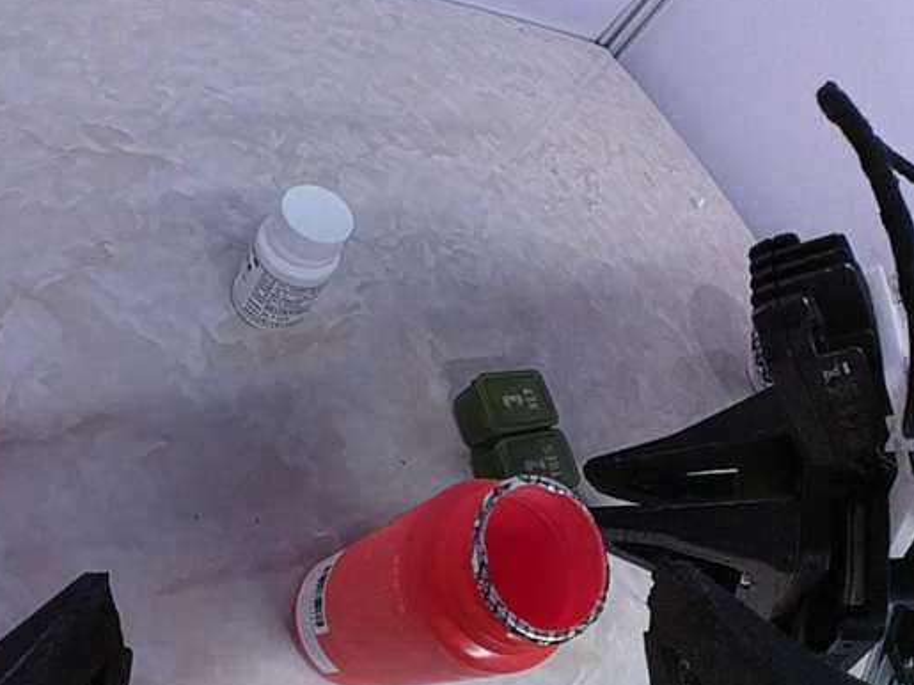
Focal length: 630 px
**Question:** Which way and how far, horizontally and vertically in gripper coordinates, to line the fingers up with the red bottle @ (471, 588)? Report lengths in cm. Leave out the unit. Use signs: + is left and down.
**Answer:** -1.9, 2.3

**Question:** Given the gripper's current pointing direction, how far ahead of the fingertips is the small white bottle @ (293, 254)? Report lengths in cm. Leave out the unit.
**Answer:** 14.8

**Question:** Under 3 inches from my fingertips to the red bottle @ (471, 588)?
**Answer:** Yes.

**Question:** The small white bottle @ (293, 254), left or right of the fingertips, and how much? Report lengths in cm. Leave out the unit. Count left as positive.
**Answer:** 3.0

